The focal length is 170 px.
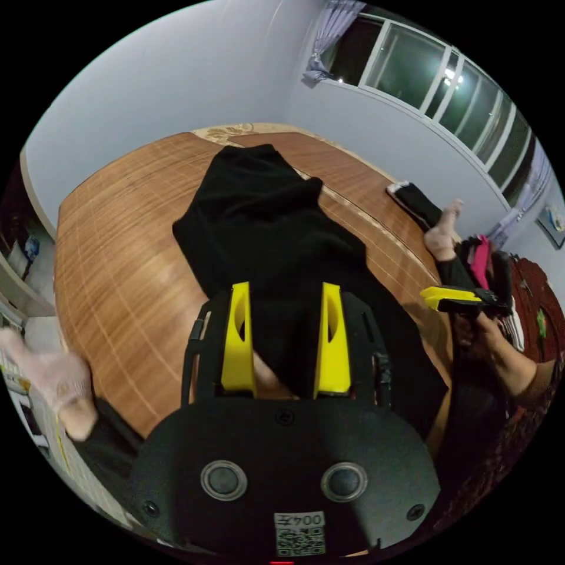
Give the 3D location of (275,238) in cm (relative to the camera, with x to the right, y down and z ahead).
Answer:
(-1.8, -11.2, 36.3)

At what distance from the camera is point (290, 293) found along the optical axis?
31.2cm

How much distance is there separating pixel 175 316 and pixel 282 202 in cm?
37.1

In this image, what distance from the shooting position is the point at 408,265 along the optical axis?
471 millimetres

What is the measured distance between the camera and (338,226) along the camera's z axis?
17.40 inches

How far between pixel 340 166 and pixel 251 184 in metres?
0.641

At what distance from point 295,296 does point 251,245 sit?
141mm

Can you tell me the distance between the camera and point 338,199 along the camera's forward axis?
0.547 metres

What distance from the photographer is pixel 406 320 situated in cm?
35.5

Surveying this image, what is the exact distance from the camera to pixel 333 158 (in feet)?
2.662

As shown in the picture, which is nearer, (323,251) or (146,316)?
(146,316)

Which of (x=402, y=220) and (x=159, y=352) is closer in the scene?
(x=159, y=352)

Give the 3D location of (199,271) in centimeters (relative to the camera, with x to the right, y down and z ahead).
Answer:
(-16.4, -3.3, 29.7)

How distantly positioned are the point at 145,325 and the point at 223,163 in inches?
21.48

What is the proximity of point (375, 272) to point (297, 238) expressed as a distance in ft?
0.772

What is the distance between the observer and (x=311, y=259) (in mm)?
350

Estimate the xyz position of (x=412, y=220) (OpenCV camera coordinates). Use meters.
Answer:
(0.678, -0.355, 0.674)

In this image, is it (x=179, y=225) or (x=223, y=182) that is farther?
(x=223, y=182)

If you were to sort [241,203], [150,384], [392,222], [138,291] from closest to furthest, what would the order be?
[150,384], [138,291], [241,203], [392,222]

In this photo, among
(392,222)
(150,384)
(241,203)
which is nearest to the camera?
(150,384)

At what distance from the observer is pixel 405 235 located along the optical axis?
1.840ft

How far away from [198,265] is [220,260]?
0.045 m

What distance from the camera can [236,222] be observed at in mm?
358
